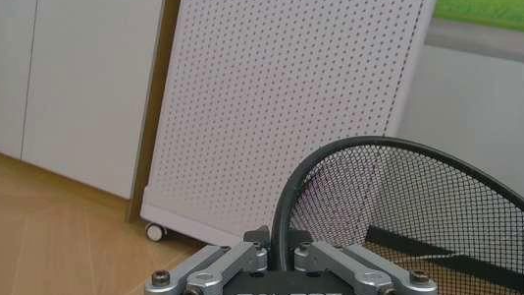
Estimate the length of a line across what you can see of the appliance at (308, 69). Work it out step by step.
Physical span ≈ 54.4 cm
Opposite edges: (174, 44), (407, 89)
Apparent span = sqrt((407 - 174)^2 + (89 - 44)^2) = 237 px
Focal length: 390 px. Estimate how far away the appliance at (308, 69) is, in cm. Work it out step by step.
Distance = focal length * physical span / apparent span = 390 * 54.4 / 237 = 89.5 cm
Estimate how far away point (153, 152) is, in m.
1.061
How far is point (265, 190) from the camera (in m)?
0.907
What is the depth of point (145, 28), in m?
0.993
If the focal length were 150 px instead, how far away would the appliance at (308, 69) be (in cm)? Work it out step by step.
Distance = focal length * physical span / apparent span = 150 * 54.4 / 237 = 34.4 cm
